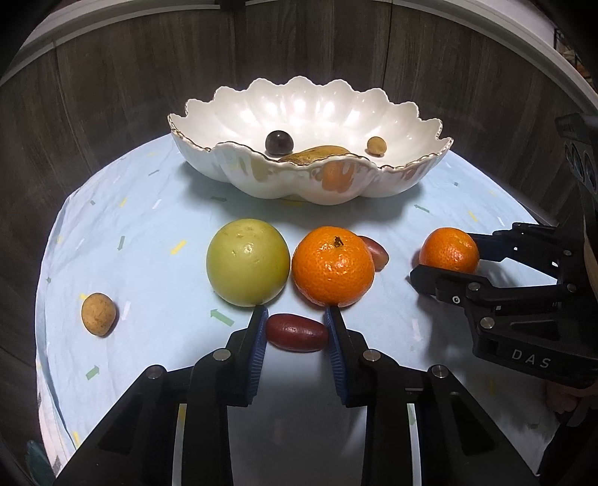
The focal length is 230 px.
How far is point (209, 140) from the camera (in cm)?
21.8
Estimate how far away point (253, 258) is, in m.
0.107
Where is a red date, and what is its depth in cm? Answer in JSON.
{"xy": [297, 332], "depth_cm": 10.7}
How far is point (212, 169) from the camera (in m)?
0.147
